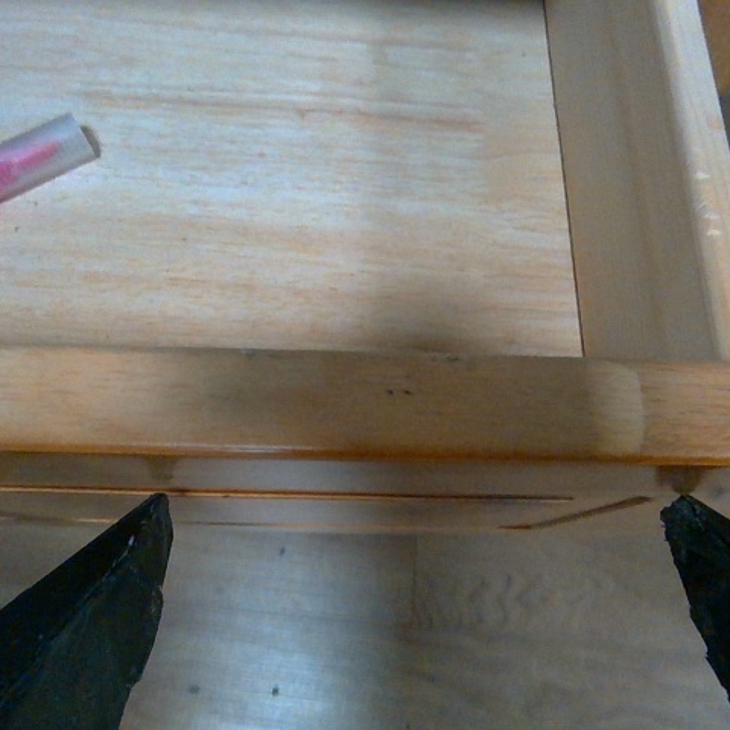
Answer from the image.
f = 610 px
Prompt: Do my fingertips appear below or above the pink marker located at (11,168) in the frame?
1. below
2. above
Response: 1.

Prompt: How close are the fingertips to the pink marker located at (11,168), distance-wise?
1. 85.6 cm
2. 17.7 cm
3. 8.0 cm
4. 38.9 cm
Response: 2.

